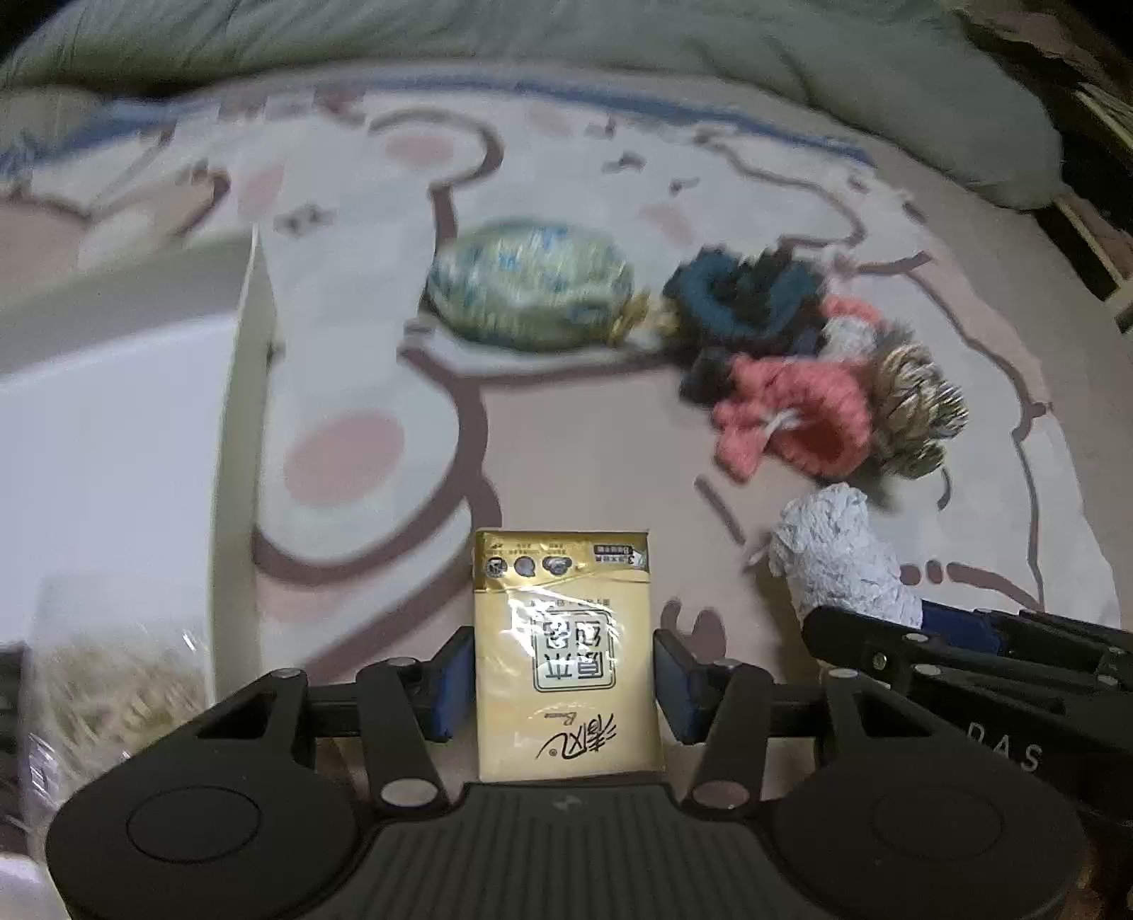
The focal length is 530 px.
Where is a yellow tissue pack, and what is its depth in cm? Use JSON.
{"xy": [564, 624], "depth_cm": 14.0}
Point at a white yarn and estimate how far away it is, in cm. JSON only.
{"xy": [828, 554], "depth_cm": 17.4}
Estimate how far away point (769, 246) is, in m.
0.300
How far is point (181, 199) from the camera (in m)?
0.225
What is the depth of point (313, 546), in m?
0.174
